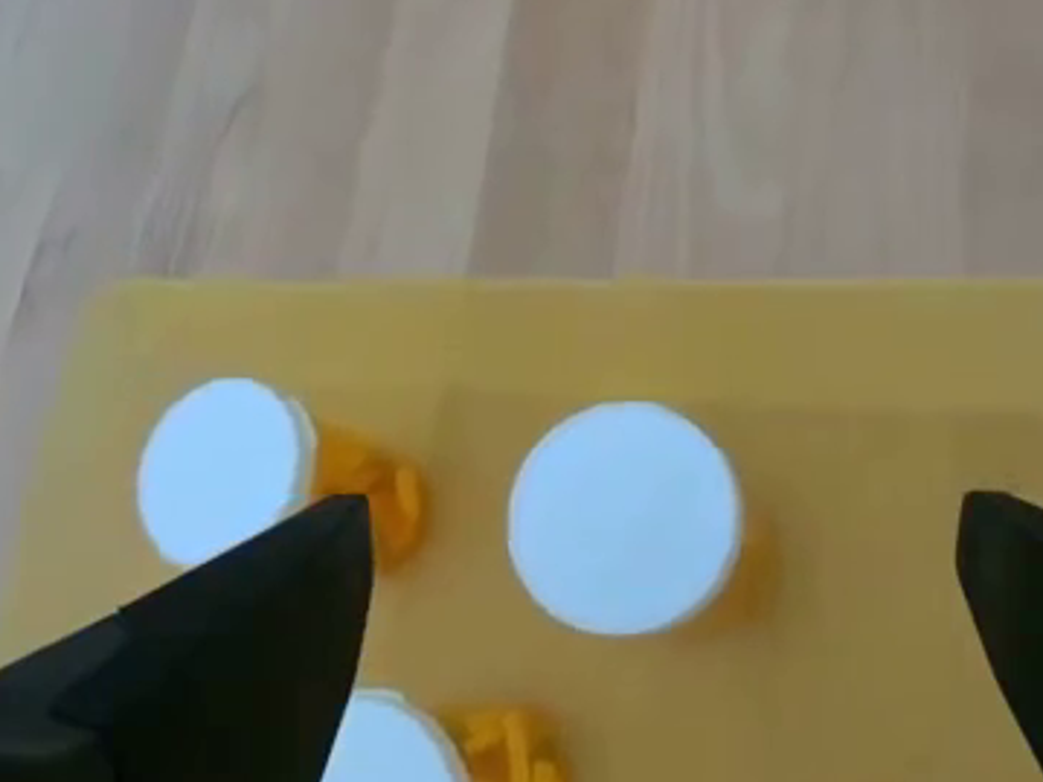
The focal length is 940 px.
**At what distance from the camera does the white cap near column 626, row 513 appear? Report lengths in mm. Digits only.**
176

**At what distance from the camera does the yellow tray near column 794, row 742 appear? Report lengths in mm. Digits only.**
216

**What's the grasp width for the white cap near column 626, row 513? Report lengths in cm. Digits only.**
4.5

